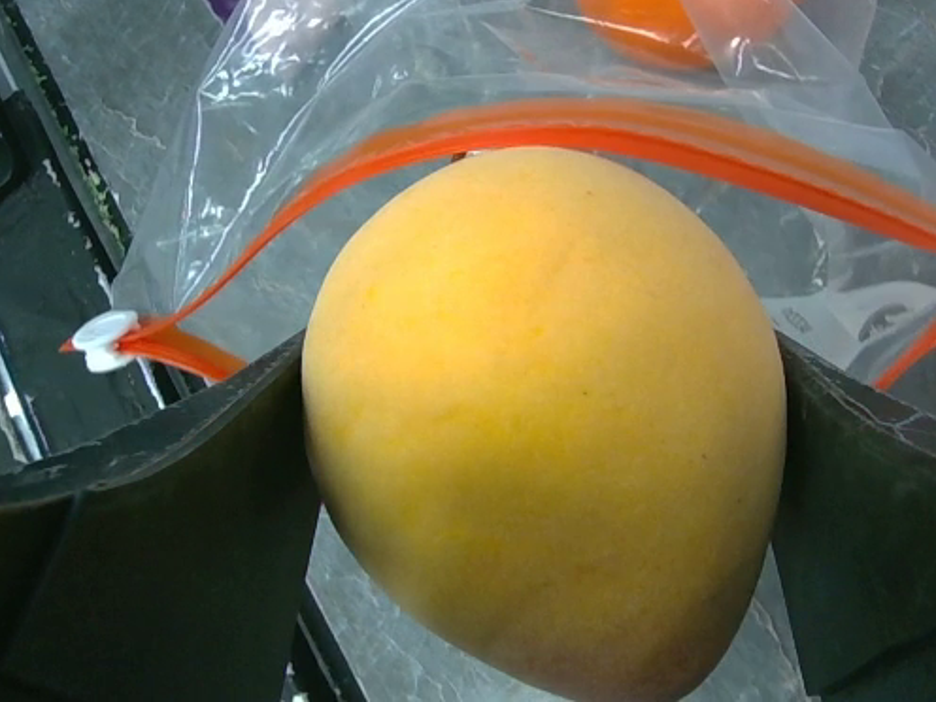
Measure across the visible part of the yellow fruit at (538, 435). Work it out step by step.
Actual size ≈ 7.2 cm
Edges: (467, 649), (627, 169)
Size in the image = √((627 - 467)² + (649 - 169)²) = 506 px
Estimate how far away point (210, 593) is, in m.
0.09
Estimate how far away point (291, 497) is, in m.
0.12
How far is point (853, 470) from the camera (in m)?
0.09
